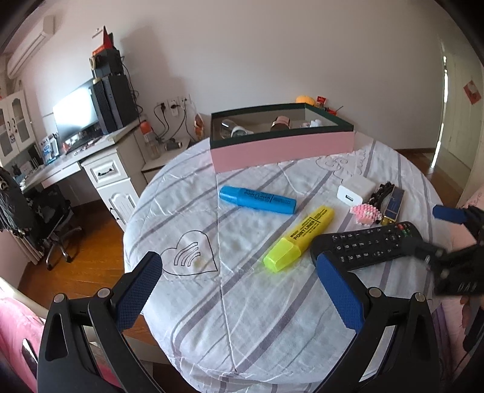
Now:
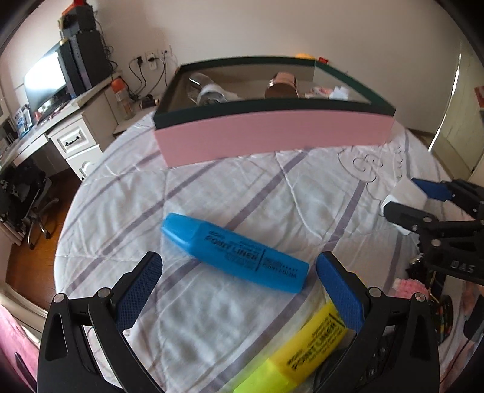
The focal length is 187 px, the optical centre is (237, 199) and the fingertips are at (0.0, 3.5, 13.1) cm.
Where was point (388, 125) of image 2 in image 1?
[350, 137]
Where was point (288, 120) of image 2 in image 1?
[282, 142]
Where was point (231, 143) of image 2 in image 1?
[253, 158]
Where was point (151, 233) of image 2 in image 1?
[211, 199]
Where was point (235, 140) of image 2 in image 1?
[254, 156]
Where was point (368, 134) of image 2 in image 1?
[336, 145]
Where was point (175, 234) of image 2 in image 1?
[227, 194]
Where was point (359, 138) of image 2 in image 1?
[330, 149]
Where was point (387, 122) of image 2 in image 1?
[349, 136]
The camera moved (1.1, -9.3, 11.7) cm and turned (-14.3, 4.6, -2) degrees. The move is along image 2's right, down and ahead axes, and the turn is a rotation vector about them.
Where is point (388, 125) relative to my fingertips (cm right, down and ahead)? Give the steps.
In image 1: (350, 137)
Lens distortion: too large to triangulate
Estimated depth ≈ 16.6 cm
Right of the camera ≈ 19.4 cm
Down from the camera ≈ -9.5 cm
Offset = (right, down, depth) - fingertips = (19.4, -9.5, 16.6) - (0.0, 3.5, 13.1) = (19.4, -13.0, 3.5) cm
Is that point where the fingertips would close? no
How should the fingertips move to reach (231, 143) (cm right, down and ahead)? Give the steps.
In image 1: (253, 158)
Lens distortion: small
Corrected for the turn = (253, 158) rotated by (14.3, -4.6, 2) degrees = (241, 106)
Parallax in y = 106 - 143 = -37 px
Pixels from centre = 106 - 199 = -93 px
Depth = (focal length * move down - pixels from centre * move ahead) / parallax = (187 * (-9.3) - (-93) * 11.7) / (-37) = (-1739.1 - (-1088.1)) / (-37) = -651 / (-37) = 17.6 cm
Right of the camera = (x - centre x) * depth / focal length = (231 - 237) * 17.6 / 187 = -0.6 cm
Down from the camera = (y - centre y) * depth / focal length = (143 - 199) * 17.6 / 187 = -5.3 cm
Offset = (right, down, depth) - fingertips = (-0.6, -5.3, 17.6) - (0.0, 3.5, 13.1) = (-0.6, -8.8, 4.5) cm
Is that point where the fingertips would close? no
